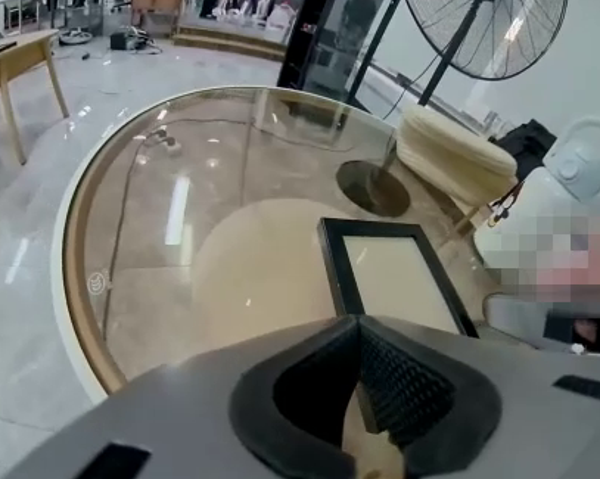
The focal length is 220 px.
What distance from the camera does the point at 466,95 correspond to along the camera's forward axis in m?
1.007

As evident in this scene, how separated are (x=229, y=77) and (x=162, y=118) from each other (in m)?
1.891

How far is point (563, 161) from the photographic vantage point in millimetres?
117

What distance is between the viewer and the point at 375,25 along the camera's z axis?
95.0 centimetres

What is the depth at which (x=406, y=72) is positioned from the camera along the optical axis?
4.801 feet

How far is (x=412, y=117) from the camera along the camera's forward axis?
280mm

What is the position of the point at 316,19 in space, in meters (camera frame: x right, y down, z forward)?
(0.017, -1.490, 1.112)

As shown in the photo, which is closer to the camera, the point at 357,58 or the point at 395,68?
the point at 357,58

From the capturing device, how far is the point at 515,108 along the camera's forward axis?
2.409 feet

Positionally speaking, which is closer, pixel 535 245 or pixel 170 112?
pixel 535 245

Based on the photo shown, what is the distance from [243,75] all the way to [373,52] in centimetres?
130.9

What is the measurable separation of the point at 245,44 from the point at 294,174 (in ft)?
10.124

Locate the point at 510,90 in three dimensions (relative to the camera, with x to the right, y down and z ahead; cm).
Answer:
(117.0, -84.8, 72.6)

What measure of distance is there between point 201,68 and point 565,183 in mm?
2505

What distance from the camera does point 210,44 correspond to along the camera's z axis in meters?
2.214

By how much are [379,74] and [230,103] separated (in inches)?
80.53

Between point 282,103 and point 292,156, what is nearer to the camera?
point 282,103

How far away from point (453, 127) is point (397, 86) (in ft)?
5.948

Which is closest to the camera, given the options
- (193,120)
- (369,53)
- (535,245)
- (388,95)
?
(535,245)

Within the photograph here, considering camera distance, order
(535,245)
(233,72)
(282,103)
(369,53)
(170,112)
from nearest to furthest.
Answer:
(535,245) → (170,112) → (282,103) → (369,53) → (233,72)

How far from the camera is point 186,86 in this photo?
1395 mm

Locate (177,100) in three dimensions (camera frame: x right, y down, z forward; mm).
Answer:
(-200, -203, 300)

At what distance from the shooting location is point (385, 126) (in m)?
0.455
